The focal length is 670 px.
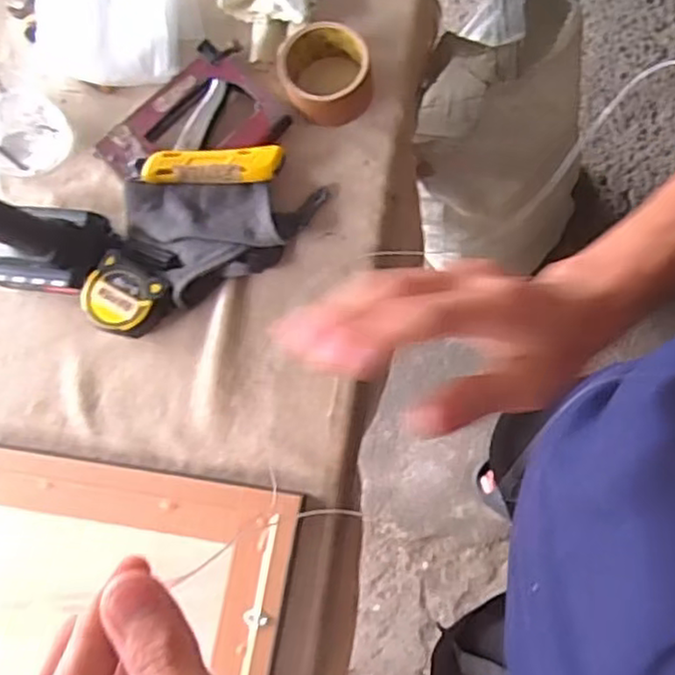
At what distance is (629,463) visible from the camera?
37.0 centimetres

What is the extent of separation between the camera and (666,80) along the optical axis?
4.790ft

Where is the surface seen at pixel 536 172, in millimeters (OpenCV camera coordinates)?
(266, -221, 861)

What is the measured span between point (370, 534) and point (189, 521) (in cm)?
79.0

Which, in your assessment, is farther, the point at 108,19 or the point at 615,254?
the point at 108,19

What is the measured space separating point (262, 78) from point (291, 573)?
48.0 centimetres

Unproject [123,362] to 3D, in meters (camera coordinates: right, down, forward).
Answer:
(-0.194, 0.022, 0.660)

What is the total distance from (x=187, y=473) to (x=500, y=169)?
0.51 meters

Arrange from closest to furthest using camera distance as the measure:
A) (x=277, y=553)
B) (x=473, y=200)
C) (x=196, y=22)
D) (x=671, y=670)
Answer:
(x=671, y=670) < (x=277, y=553) < (x=196, y=22) < (x=473, y=200)

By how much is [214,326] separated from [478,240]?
60.4 cm

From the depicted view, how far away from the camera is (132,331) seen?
2.096ft

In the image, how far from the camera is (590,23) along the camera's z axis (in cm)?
148.6

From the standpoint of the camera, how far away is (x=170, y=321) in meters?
0.65

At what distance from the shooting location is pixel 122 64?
0.69 m

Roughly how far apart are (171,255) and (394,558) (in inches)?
34.87

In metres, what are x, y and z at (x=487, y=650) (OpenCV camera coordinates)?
(0.133, 0.272, 0.590)

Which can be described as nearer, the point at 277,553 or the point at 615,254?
the point at 615,254

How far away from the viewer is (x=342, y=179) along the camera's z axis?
0.67 metres

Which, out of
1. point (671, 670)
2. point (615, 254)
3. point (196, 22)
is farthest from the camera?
point (196, 22)

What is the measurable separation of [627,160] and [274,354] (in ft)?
3.71

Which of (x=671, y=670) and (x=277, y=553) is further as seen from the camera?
(x=277, y=553)

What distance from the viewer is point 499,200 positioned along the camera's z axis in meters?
0.93

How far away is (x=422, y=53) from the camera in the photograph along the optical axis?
74.0 cm
